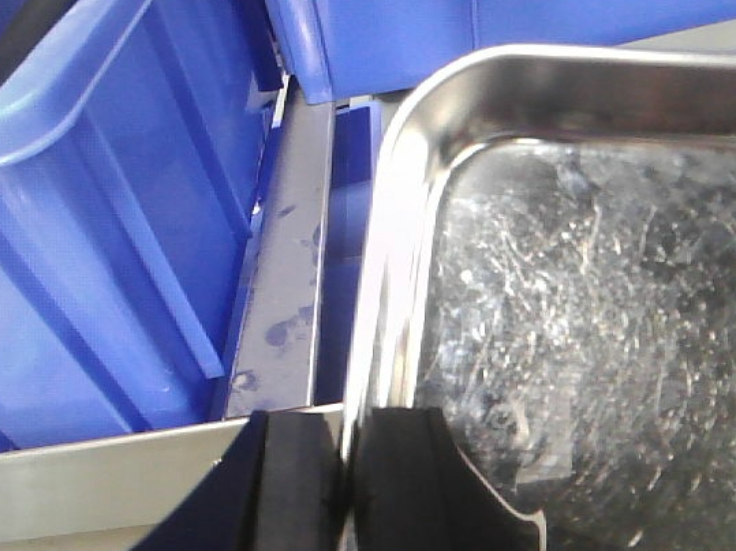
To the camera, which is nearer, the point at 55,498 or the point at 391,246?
the point at 391,246

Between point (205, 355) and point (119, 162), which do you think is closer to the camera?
point (119, 162)

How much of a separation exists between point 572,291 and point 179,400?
0.705ft

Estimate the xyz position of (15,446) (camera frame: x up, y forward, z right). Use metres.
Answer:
(-0.080, 0.315, -0.165)

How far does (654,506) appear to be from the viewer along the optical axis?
5.47 inches

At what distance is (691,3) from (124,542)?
461mm

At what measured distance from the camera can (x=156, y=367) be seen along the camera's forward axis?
0.947 feet

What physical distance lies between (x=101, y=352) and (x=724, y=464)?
0.224 meters

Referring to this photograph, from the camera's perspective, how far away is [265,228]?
1.279 feet

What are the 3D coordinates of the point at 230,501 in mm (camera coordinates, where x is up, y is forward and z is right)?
(-28, 85, -17)

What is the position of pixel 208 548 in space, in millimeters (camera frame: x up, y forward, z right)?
(-30, 75, -18)

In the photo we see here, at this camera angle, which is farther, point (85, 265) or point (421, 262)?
point (85, 265)

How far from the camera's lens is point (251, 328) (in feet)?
1.080

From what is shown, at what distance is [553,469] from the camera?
0.451 ft

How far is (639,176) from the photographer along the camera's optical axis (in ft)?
0.500

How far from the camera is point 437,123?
18.2 cm

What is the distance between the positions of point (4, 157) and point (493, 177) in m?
0.132

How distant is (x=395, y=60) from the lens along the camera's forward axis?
0.468 meters

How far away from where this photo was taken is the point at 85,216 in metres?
0.232

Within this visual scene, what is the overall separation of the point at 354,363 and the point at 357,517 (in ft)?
0.170

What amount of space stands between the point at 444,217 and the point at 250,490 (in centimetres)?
7.9

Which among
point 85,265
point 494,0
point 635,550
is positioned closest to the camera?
point 635,550

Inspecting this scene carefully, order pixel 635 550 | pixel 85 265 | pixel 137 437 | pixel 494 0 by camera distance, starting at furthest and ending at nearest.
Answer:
pixel 494 0
pixel 137 437
pixel 85 265
pixel 635 550
